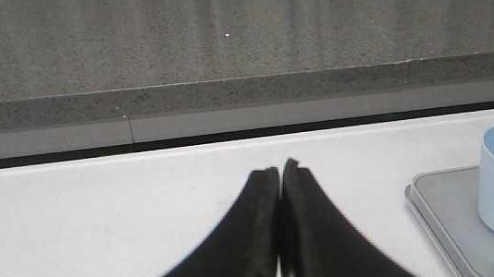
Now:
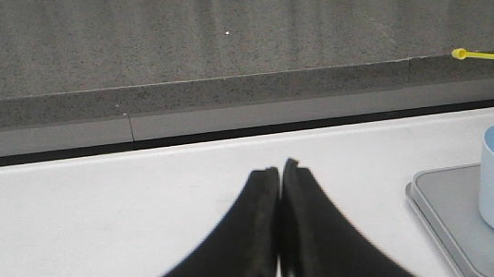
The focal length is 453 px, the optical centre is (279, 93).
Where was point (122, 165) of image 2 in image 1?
[122, 167]
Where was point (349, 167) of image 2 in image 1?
[348, 169]
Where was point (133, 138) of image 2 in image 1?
[133, 140]
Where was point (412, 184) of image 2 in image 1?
[411, 186]
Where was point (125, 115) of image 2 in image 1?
[125, 117]
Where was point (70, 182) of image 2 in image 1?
[70, 184]
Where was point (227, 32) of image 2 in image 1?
[227, 34]
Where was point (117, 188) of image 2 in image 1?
[117, 190]
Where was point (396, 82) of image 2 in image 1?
[395, 84]
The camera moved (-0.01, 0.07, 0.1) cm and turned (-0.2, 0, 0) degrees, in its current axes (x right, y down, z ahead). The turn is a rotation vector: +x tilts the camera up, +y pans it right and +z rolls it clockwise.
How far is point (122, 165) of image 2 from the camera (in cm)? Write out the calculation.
In image 1: (122, 167)
Lens distortion: small
With the camera's turn undone = (122, 167) rotated by (0.2, 0, 0) degrees = (122, 165)
Parallax in x = 122 - 122 = 0 px, too small to triangulate
Depth ≈ 57.5 cm
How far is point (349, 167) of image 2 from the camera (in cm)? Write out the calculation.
In image 1: (348, 169)
Lens distortion: small
With the camera's turn undone = (348, 169) rotated by (0.2, 0, 0) degrees = (348, 167)
Parallax in x = 348 - 349 = -1 px, too small to triangulate
Depth ≈ 55.9 cm
